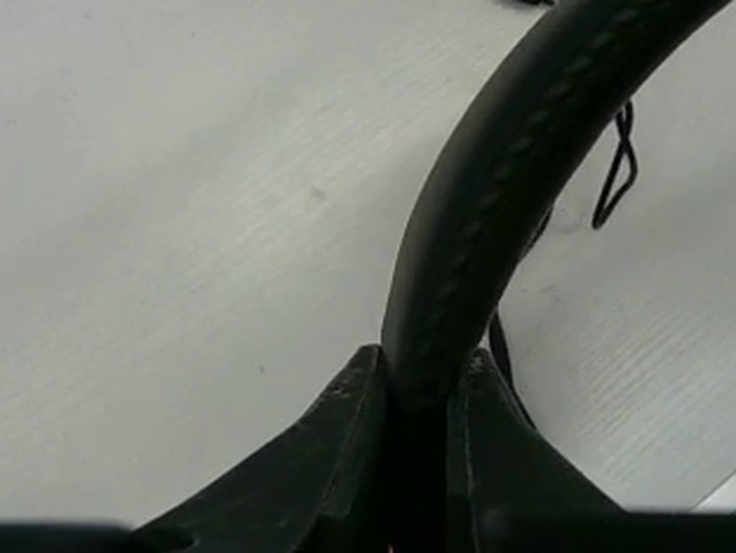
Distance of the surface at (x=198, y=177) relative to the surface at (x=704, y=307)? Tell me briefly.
About 23.1 cm.
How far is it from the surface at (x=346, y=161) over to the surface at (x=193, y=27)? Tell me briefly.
Around 8.7 cm, point to point.
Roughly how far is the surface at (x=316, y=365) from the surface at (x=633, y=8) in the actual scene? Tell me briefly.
Somewhere around 29.8 cm.
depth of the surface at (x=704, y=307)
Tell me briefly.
40.8 cm, roughly.
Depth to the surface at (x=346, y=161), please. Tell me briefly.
Approximately 40.1 cm.
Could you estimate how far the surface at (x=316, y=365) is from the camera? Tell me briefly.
Depth: 39.0 cm.
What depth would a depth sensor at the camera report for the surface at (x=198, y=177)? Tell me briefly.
About 39.5 cm from the camera.
